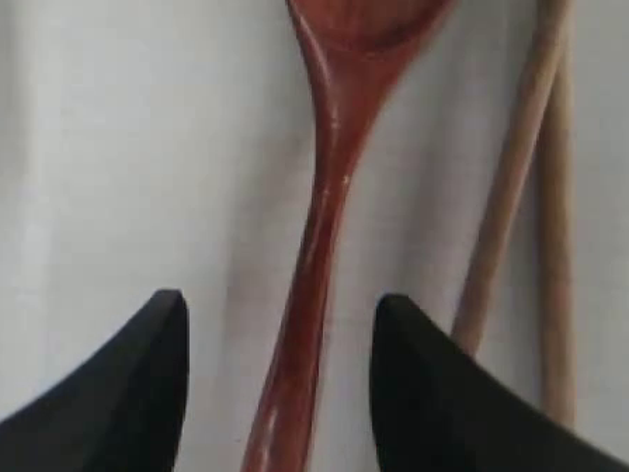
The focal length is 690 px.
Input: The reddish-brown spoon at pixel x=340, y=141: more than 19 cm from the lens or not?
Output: no
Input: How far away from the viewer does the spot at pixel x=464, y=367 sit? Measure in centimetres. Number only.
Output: 9.5
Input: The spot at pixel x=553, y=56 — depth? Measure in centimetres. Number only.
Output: 15.9
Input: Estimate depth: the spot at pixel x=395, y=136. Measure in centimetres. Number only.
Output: 15.9
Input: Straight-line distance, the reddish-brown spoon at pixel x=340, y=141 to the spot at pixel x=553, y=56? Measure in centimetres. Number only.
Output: 5.3
